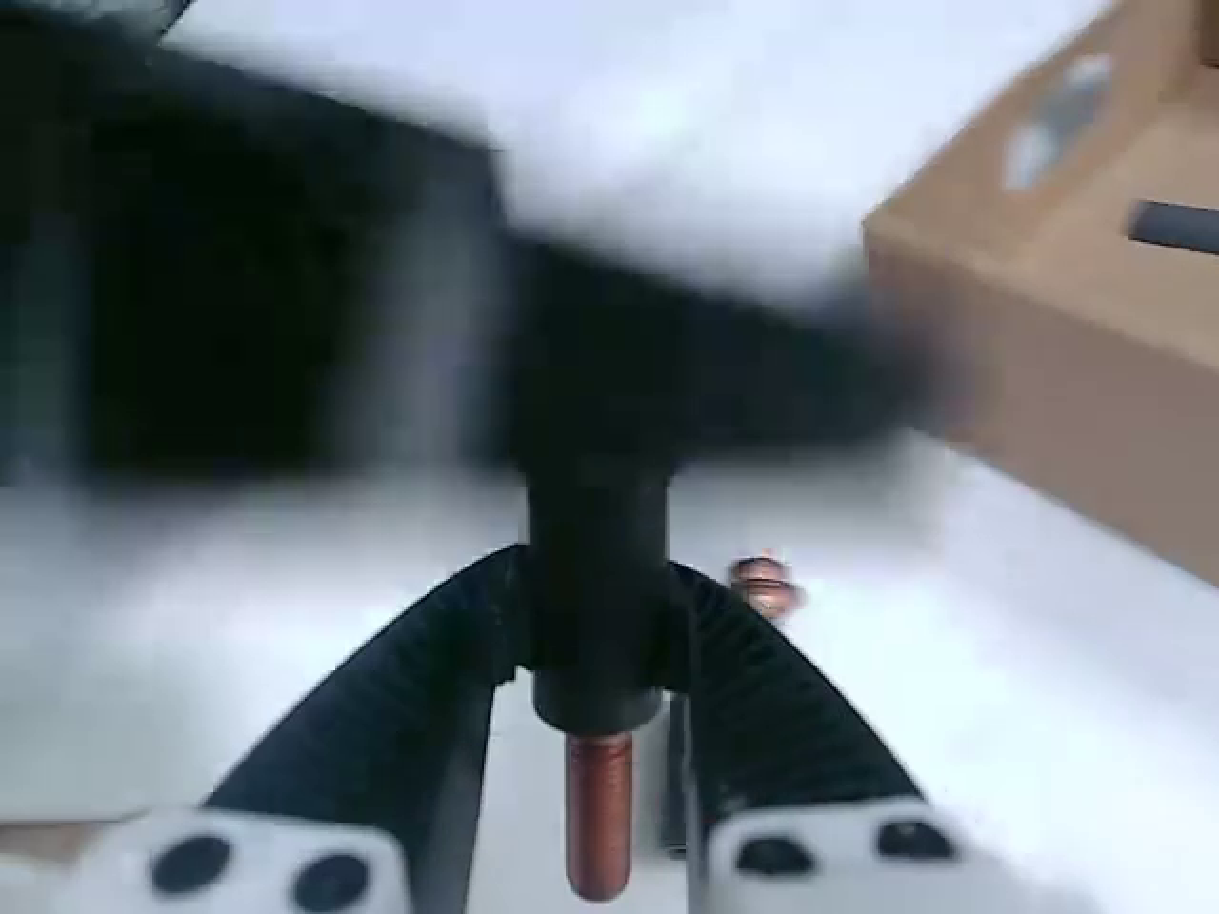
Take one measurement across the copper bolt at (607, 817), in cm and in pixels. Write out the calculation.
Physical size: about 1.1 cm
Opposite edges: (566, 817), (631, 817)
Size in the image = 631 - 566 = 65 px
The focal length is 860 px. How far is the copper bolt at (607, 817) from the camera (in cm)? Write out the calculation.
Distance = focal length * physical size / size in the image = 860 * 1.1 / 65 = 14.6 cm
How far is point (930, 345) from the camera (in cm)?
21.5
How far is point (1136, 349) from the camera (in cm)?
16.9
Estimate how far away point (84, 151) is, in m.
0.090
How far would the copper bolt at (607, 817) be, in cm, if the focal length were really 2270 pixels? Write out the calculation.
Distance = focal length * physical size / size in the image = 2270 * 1.1 / 65 = 38.4 cm
